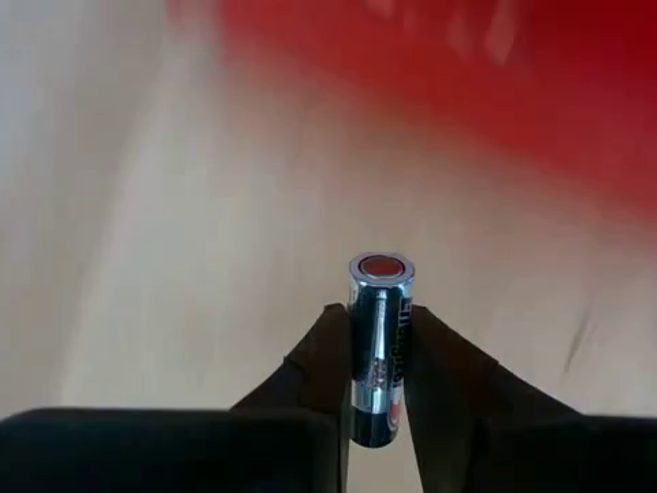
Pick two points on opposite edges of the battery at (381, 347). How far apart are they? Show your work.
Actual span ≈ 4.4 cm
Opposite edges: (381, 254), (381, 447)
Apparent span = 447 - 254 = 193 px
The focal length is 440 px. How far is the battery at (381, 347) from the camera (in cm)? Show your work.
Distance = focal length · actual span / apparent span = 440 · 4.4 / 193 = 10.0 cm
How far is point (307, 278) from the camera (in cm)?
20.8
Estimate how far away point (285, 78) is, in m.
0.210
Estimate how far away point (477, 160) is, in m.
0.219
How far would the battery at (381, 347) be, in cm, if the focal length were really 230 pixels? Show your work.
Distance = focal length · actual span / apparent span = 230 · 4.4 / 193 = 5.2 cm
